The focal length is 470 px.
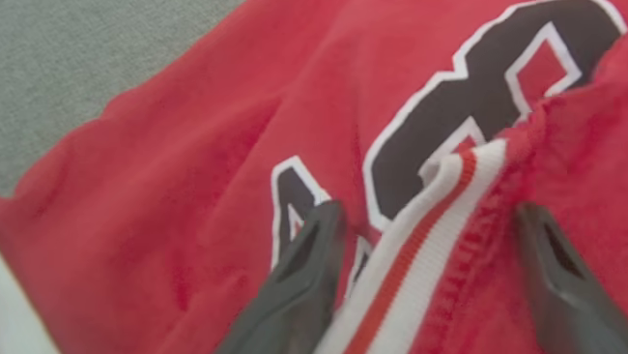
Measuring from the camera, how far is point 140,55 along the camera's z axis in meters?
0.195

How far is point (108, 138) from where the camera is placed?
0.530 ft

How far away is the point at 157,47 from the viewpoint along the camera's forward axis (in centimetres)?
19.8

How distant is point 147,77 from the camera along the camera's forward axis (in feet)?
0.610

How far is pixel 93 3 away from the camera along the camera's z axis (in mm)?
219

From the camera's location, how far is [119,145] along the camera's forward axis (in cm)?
15.9

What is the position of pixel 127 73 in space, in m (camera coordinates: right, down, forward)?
(-0.066, -0.037, 0.189)

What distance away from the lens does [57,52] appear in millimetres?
198

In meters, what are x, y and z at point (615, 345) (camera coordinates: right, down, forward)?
(0.045, 0.025, 0.062)

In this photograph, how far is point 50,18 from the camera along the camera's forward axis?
0.213 metres

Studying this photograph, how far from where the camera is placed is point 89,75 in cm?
18.9
